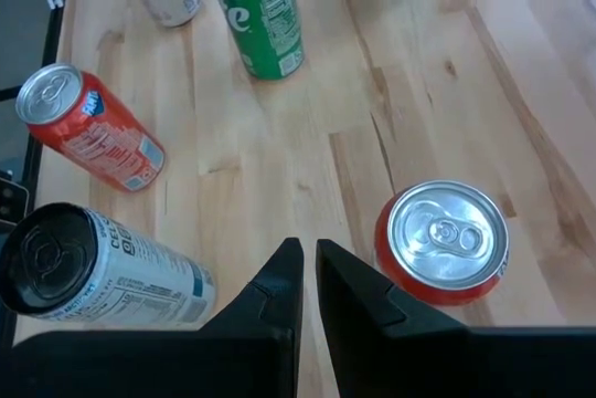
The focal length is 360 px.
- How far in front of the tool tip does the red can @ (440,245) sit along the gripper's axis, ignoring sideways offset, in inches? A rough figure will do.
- It's 2 inches.
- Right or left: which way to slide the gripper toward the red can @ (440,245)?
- That's right.
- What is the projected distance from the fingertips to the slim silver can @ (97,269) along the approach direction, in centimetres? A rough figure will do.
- About 5 centimetres, forward only.
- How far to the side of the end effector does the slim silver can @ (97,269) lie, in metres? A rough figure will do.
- Estimate: 0.10 metres to the left.
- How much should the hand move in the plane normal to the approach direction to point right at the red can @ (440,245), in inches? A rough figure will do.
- Move 2 inches to the right and 1 inch down.
